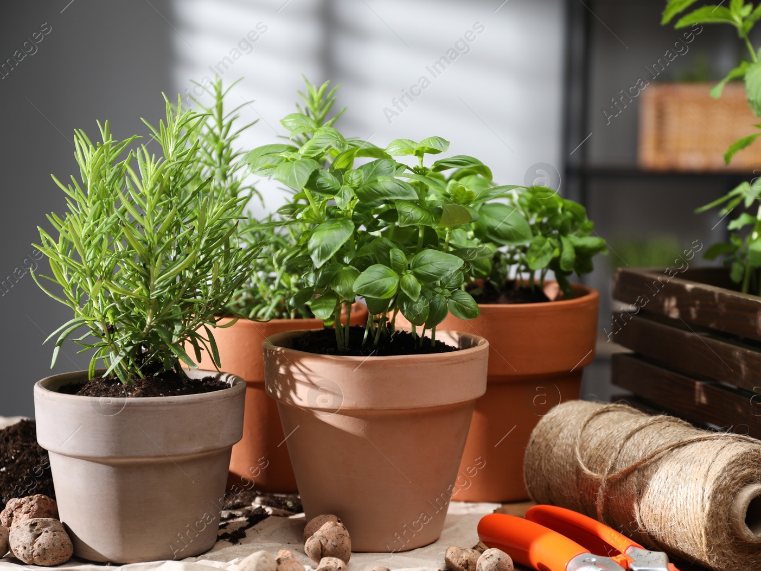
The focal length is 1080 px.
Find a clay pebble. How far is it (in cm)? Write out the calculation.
Position in the image: (40, 542)
Opposite edges: (8, 535), (71, 548)
Size in the image = √((71 - 8)² + (548 - 535)²) = 64 px
Real size ≈ 3.7 cm
Distance from the camera = focal length · real size / size in the image = 1080 · 3.7 / 64 = 62.4 cm
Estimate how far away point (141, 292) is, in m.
0.634
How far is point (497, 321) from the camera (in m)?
0.768
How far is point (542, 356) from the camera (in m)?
0.774
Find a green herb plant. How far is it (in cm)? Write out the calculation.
Position in the image: (145, 251)
Opposite edges: (127, 381), (168, 102)
Size in the image = √((168 - 127)² + (381 - 102)²) = 282 px
Real size ≈ 17.0 cm
Distance from the camera = focal length · real size / size in the image = 1080 · 17.0 / 282 = 65.1 cm
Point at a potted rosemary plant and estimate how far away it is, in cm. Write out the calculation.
Position in the image: (141, 331)
Opposite edges: (134, 561), (169, 102)
Size in the image = √((169 - 134)² + (561 - 102)²) = 460 px
Real size ≈ 27.4 cm
Distance from the camera = focal length · real size / size in the image = 1080 · 27.4 / 460 = 64.3 cm
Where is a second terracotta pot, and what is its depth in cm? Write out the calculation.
Position in the image: (377, 433)
Opposite edges: (288, 332), (445, 520)
Size in the image = √((445 - 288)² + (520 - 332)²) = 245 px
Real size ≈ 15.0 cm
Distance from the camera = focal length · real size / size in the image = 1080 · 15.0 / 245 = 66.1 cm
